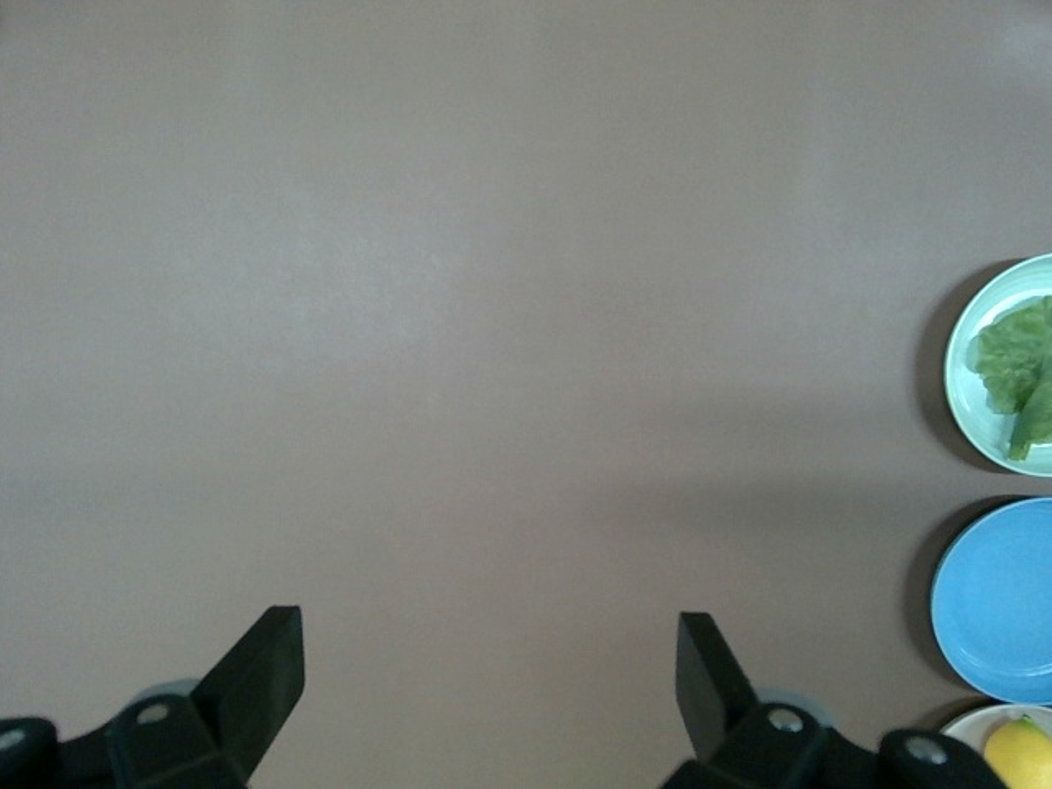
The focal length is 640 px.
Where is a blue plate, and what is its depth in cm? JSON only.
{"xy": [992, 590], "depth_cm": 60.0}
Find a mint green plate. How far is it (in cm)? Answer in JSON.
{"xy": [1024, 283], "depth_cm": 56.6}
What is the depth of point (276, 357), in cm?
60.0
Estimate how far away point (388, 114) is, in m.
0.57
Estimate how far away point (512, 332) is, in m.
0.59
